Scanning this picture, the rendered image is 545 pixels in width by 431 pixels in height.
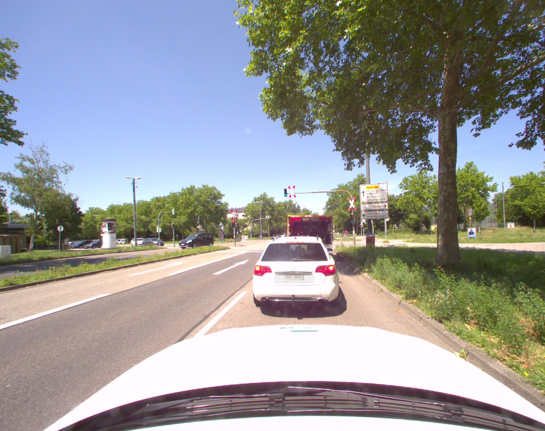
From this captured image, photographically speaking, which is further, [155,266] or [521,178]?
[521,178]

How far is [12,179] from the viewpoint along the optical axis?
108ft

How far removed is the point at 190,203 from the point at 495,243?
6706 cm

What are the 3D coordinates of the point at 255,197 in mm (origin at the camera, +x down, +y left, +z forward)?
(-5401, 5056, 80432)

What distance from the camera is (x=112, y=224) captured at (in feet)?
116

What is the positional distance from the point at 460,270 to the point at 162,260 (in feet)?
48.7

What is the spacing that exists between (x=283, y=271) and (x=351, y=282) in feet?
11.7

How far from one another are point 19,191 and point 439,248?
1631 inches

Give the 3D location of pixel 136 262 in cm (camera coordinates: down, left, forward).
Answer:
(246, 696, 1349)

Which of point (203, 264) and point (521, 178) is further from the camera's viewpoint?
point (521, 178)

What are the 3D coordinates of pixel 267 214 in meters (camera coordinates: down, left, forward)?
(-0.25, 1.11, 76.64)

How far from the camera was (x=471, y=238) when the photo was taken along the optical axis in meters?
21.9

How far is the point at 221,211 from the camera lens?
7397 centimetres

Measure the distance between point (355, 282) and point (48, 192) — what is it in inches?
1533

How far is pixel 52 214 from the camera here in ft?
118

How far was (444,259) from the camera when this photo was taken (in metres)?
7.23

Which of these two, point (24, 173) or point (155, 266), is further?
point (24, 173)

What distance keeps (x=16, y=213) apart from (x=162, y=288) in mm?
60622

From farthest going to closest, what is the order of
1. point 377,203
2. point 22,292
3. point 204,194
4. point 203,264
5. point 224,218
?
point 224,218
point 204,194
point 377,203
point 203,264
point 22,292

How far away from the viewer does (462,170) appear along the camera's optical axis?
46512 millimetres

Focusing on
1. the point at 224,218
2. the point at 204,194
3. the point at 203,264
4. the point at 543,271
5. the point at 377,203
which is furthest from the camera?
the point at 224,218

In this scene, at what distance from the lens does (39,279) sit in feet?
29.5

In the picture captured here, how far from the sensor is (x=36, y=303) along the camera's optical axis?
6.08 m
